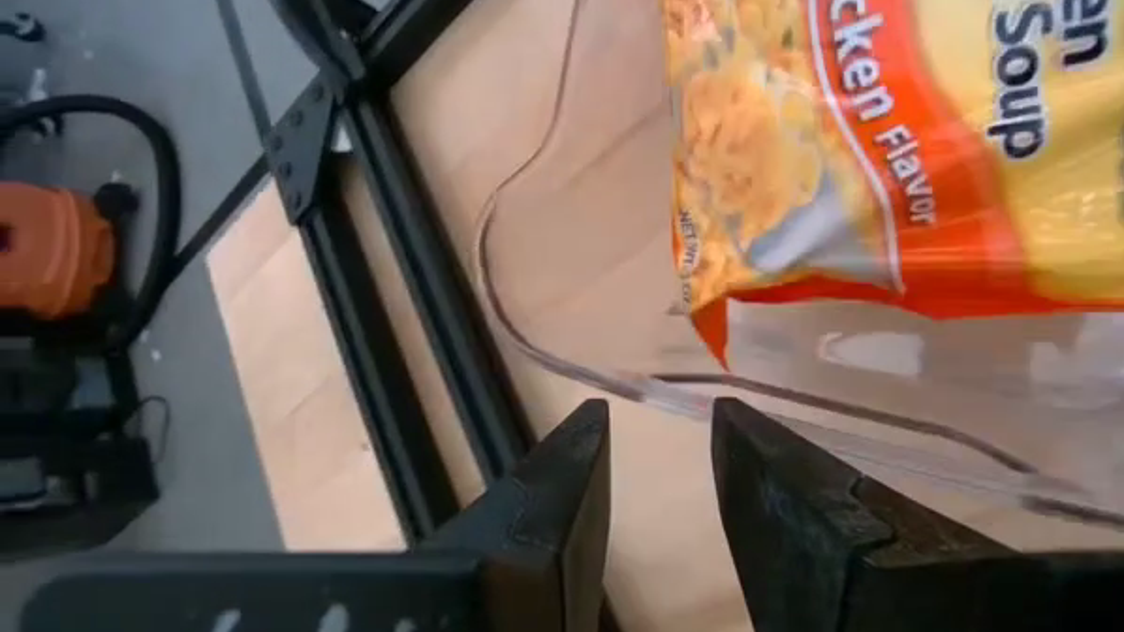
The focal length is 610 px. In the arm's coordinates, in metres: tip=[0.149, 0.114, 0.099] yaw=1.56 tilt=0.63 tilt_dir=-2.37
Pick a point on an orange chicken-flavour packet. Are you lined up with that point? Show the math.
Orange chicken-flavour packet: pixel (940, 151)
Going straight down, the gripper lands at: (791, 404)
Error right in the picture: about 0.047 m
Error up in the picture: about 0.054 m
Picture right, in the arm's axes = (cos(yaw), sin(yaw)) = (cos(1.56), sin(1.56)) = (0.011, 1.000)
Picture up, in the arm's axes = (-sin(yaw), cos(yaw)) = (-1.000, 0.011)
Move = error right * picture right + error up * picture up = 0.047 * (0.011, 1.000) + 0.054 * (-1.000, 0.011) = (-0.053, 0.048) m
Goal = tip + move = (0.149, 0.114) + (-0.053, 0.048) = (0.096, 0.162) m
Length of the move = sqrt((-0.053)^2 + 0.048^2) = 0.072 m
Lined up (within 0.02 m)? 0.072 >= 0.02, so no
